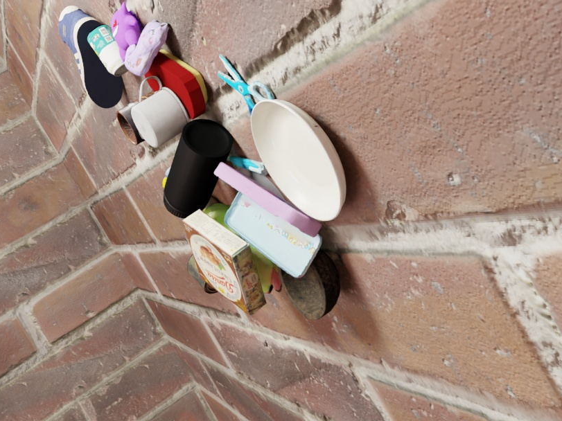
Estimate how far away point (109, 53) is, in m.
1.278
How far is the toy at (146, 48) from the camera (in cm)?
107.0
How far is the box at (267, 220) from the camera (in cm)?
97.5
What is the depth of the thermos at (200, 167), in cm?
111.6
